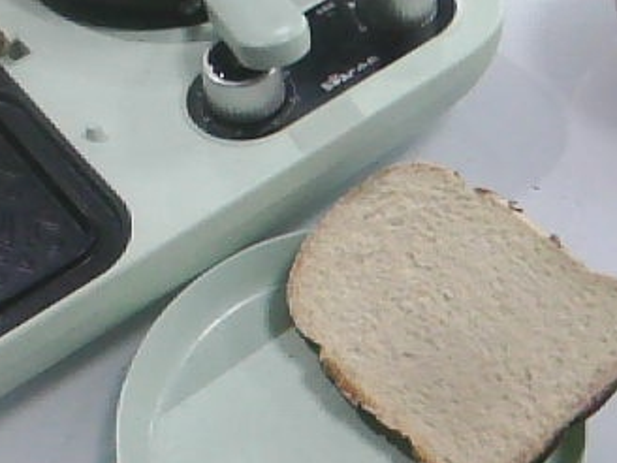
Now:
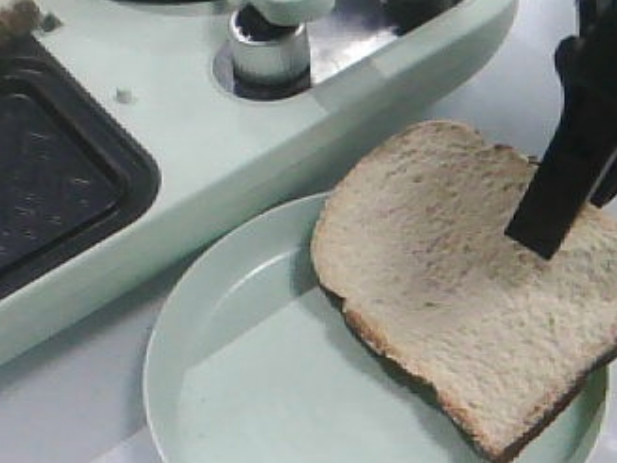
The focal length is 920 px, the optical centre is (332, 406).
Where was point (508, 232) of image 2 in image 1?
moved
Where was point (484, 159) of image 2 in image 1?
[464, 203]
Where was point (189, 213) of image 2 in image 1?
[161, 259]
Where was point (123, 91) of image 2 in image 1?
[93, 127]
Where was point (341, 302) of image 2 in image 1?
[317, 347]
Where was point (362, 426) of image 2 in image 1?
out of view
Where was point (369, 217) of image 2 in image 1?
[346, 261]
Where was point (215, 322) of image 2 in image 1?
[189, 366]
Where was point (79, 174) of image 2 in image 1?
[49, 217]
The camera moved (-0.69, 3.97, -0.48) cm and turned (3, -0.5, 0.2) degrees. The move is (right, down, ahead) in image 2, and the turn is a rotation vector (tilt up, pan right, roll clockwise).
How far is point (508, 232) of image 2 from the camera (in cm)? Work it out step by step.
Match in image 1: it moved, so can't triangulate
Depth by eye ≈ 35.3 cm
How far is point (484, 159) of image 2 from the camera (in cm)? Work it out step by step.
Match in image 1: (464, 203)
Lens distortion: small
With the camera's turn undone = (464, 203) rotated by (-3, 0.5, -0.2) degrees = (470, 252)
Disparity in y = 252 − 159 = 93 px
Pixels from centre = 252 − 406 = -154 px
Depth = (focal length × move down − pixels from centre × move ahead) / disparity = (920 × 3.97 − (-154) × (-0.48)) / 93 = (3652.4 − 73.92) / 93 = 3578.48 / 93 = 38.5 cm
